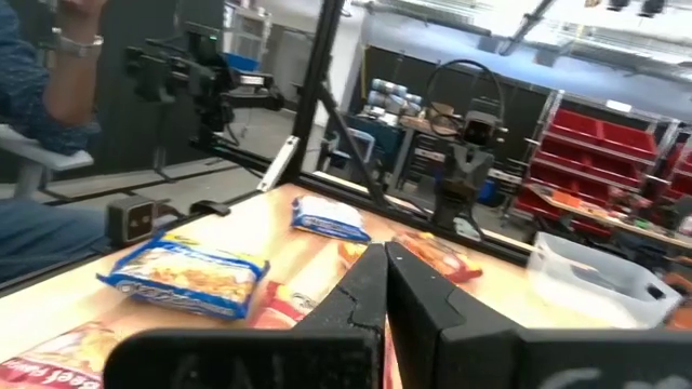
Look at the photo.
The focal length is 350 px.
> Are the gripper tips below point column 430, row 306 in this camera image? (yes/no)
No.
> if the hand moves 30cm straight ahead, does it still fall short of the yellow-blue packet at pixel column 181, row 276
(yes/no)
No
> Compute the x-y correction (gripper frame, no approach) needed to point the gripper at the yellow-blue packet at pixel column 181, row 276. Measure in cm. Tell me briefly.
The gripper should go 16.6cm left and 12.9cm down.
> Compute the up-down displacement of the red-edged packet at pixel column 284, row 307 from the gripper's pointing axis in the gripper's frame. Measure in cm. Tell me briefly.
I'd say 16.1cm down.
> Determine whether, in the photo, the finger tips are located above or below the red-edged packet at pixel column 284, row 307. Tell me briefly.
The finger tips appear above the red-edged packet at pixel column 284, row 307 in the photo.
